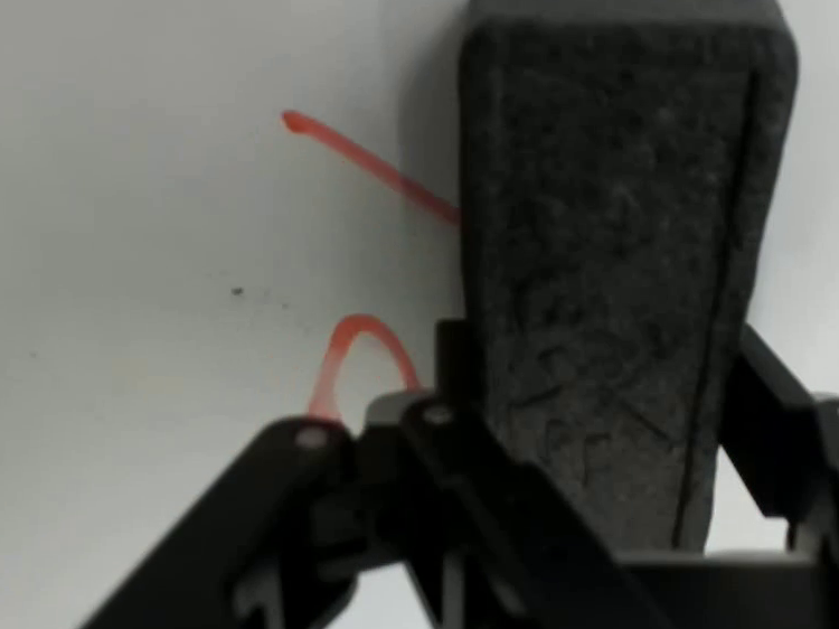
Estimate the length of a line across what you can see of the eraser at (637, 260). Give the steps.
Real size ≈ 4.9 cm
Edges: (461, 244), (755, 272)
Size in the image = √((755 - 461)² + (272 - 244)²) = 295 px
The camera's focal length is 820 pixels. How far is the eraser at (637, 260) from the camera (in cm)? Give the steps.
Depth = focal length · real size / size in the image = 820 · 4.9 / 295 = 13.6 cm
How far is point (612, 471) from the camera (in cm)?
15.6
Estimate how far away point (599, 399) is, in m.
0.149
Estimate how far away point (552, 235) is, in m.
0.135
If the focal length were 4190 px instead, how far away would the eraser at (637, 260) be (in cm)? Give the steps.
Depth = focal length · real size / size in the image = 4190 · 4.9 / 295 = 69.6 cm
